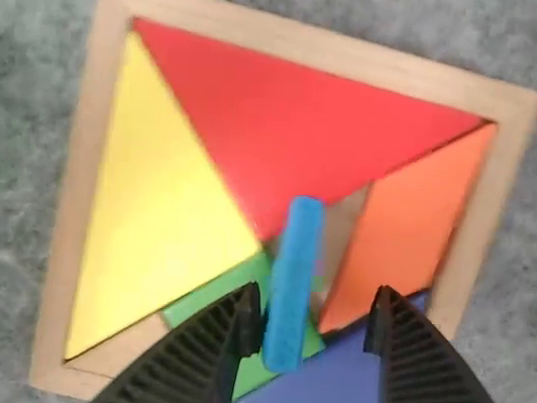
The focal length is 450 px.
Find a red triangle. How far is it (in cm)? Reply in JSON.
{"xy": [297, 116], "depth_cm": 12.5}
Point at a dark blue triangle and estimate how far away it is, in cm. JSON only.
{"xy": [336, 383], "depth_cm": 13.9}
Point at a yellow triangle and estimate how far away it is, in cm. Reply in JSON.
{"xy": [160, 207], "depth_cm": 13.0}
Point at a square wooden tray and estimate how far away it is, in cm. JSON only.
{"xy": [76, 186], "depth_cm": 13.1}
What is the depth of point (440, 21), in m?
0.128
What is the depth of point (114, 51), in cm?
12.4
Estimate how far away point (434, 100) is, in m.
0.123
